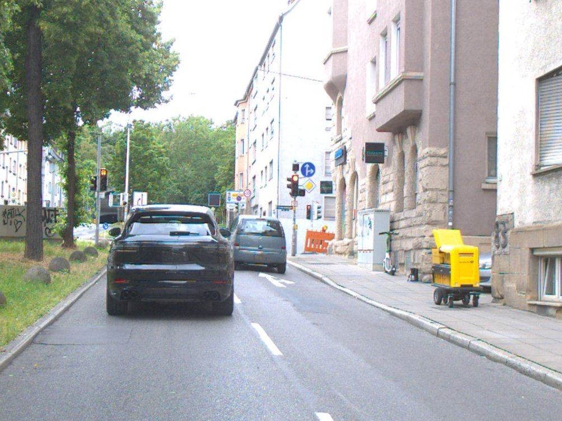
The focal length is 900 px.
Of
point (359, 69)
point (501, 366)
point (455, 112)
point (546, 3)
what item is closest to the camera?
point (501, 366)

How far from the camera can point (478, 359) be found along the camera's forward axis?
11.6 metres

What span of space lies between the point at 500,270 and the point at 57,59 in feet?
36.1

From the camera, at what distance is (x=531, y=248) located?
56.0 feet

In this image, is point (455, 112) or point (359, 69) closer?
point (455, 112)

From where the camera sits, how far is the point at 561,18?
16.2 m

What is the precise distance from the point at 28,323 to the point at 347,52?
26.2m

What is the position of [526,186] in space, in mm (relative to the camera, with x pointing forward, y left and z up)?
(17478, -4613, 441)

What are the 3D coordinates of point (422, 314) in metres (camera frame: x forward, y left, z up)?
(15.53, -2.39, -1.69)

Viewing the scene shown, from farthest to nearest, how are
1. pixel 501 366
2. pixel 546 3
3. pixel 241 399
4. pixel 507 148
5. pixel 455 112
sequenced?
pixel 455 112
pixel 507 148
pixel 546 3
pixel 501 366
pixel 241 399

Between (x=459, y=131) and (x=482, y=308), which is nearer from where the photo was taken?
(x=482, y=308)

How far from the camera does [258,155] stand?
70.8m

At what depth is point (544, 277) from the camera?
55.6 feet

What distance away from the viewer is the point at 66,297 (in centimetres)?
1531

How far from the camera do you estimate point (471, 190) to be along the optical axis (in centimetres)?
2405

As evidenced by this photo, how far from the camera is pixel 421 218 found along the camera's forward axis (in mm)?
24605

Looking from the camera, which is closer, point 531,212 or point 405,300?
point 531,212

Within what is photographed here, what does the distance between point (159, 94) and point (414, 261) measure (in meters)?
9.68

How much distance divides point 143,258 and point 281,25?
154ft

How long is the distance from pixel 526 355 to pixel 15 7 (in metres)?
7.27

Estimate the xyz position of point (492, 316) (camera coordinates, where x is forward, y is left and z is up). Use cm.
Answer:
(1542, -352, -170)

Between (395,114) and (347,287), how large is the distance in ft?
20.0

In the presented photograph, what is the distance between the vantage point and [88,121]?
2735 centimetres
